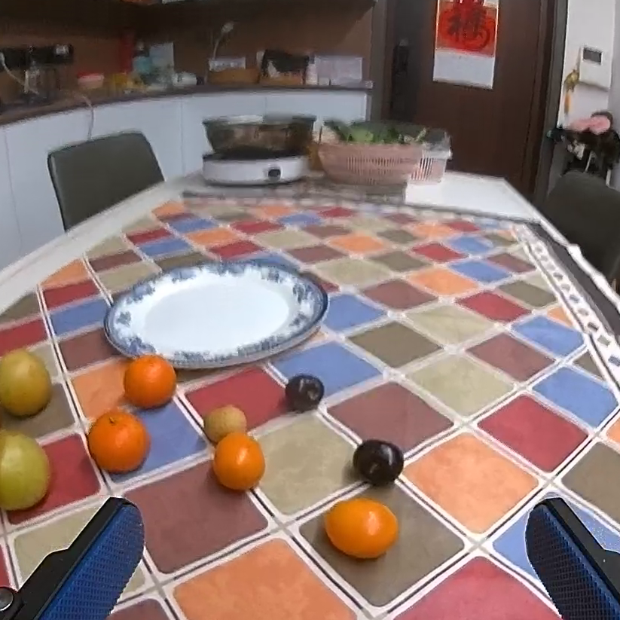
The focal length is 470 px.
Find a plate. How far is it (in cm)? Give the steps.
Pixel: (213, 315)
Opposite edges: (104, 328), (328, 300)
Size in the image = sqrt((328 - 104)**2 + (328 - 300)**2) = 226 px
True size ~ 21.3 cm
Distance = focal length * true size / size in the image = 470 * 21.3 / 226 = 44.3 cm
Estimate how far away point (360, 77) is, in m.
1.958
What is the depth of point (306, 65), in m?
1.927
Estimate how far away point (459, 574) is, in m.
0.218
